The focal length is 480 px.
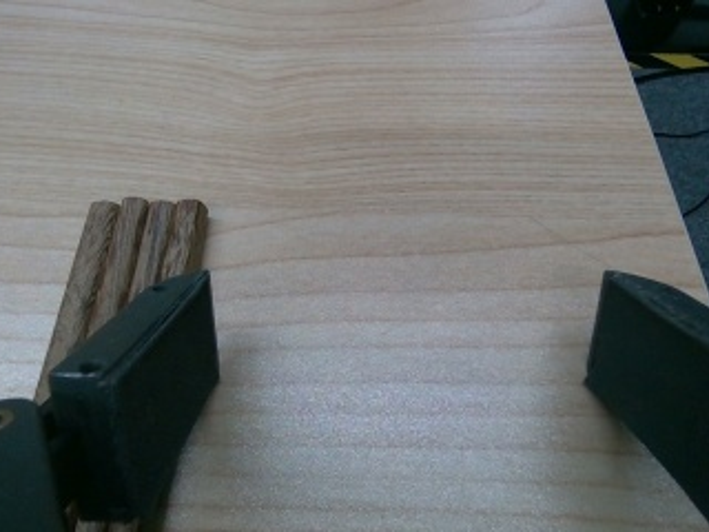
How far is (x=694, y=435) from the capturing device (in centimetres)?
6.9

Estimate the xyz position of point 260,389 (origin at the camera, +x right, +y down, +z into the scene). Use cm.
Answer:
(-2.0, 2.6, 10.1)

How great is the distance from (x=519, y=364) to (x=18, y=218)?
128 mm

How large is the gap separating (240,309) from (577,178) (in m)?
0.094

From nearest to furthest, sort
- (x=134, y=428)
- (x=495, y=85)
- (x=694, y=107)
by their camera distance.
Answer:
(x=134, y=428) < (x=495, y=85) < (x=694, y=107)

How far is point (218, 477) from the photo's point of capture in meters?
0.093

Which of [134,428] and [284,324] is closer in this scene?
[134,428]

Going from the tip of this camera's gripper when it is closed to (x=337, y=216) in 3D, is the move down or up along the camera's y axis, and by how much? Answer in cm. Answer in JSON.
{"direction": "up", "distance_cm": 2.1}

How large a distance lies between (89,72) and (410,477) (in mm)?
149

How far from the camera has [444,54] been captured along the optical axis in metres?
0.152

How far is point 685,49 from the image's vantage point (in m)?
1.067

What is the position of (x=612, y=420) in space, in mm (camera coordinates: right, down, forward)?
(53, 32, 98)

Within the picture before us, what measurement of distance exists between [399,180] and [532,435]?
69 mm

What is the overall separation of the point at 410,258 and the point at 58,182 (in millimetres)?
96

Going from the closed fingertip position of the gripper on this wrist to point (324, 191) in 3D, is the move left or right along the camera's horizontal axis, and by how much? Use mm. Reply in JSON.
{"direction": "left", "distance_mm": 18}

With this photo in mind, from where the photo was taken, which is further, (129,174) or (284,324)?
(129,174)

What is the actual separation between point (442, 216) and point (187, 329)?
7.1 cm

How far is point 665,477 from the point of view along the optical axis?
9.3 cm

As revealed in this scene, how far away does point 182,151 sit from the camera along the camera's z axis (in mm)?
133

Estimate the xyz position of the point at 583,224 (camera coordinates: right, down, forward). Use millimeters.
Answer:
(58, -10, 121)

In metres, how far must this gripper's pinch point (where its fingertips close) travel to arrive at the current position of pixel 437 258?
0.015

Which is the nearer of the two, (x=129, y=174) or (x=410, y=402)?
(x=410, y=402)

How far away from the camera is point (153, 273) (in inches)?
4.25

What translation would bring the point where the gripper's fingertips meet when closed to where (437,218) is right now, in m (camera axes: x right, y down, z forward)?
(0.011, -0.021, 0.010)

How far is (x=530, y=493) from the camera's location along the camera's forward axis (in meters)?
0.091

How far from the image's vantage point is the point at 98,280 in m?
0.108

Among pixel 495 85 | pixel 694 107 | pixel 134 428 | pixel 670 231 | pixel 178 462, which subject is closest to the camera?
pixel 134 428
